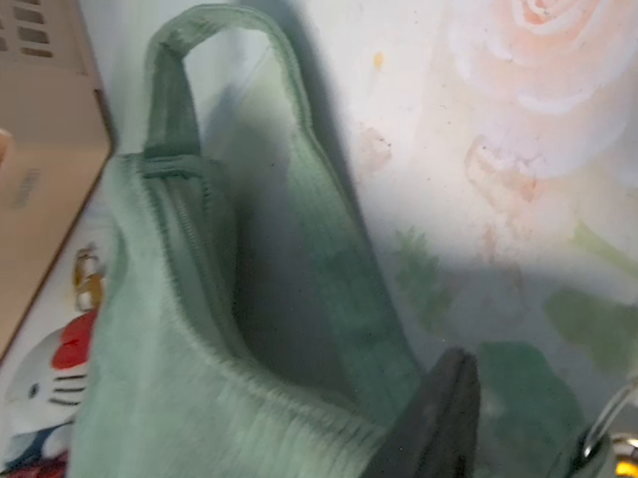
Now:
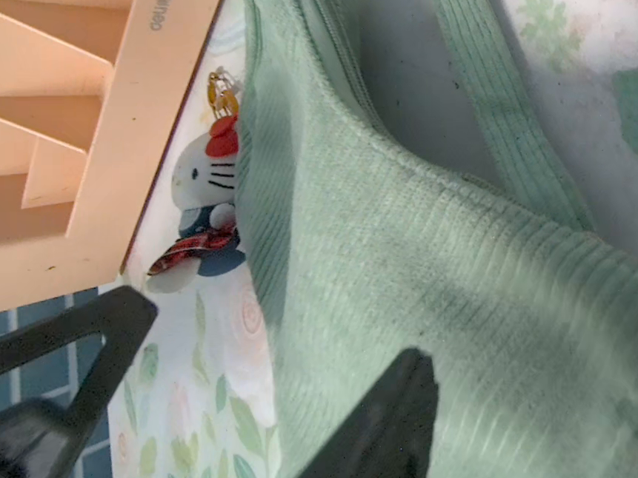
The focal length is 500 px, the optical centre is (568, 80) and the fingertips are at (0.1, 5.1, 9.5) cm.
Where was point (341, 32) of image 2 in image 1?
[207, 249]
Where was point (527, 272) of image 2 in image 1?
out of view
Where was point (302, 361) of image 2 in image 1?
out of view
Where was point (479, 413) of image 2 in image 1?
out of view
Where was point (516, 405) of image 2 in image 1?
out of view
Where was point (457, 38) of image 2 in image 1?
[326, 274]
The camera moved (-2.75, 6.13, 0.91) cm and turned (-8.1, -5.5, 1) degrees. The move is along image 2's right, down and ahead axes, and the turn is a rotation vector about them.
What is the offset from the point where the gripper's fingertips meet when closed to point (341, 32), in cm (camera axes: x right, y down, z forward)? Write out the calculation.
Same point in image 1: (207, 249)
Lens distortion: small, but non-square pixels can throw off triangulation
Depth ≈ 21.1 cm
Right of the camera = (x - centre x) · depth / focal length = (341 - 568) · 21.1 / 500 = -9.6 cm
Down from the camera = (y - centre y) · depth / focal length = (32 - 80) · 21.1 / 500 = -2.0 cm
From the fingertips = (right, down, depth) - fingertips = (-9.6, -2.0, 21.1) - (0.1, 5.1, 9.5) = (-9.7, -7.1, 11.6) cm
Would the fingertips close on that exact spot? no
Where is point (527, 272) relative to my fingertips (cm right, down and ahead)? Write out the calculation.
Same point in image 1: out of view, so can't triangulate
Depth ≈ 13.7 cm
Right of the camera ≈ -1.1 cm
Down from the camera ≈ 4.9 cm
From the fingertips = (right, down, depth) - fingertips = (-1.1, 4.9, 13.7) - (0.1, 5.1, 9.5) = (-1.2, -0.2, 4.2) cm
Would the fingertips close on that exact spot? no
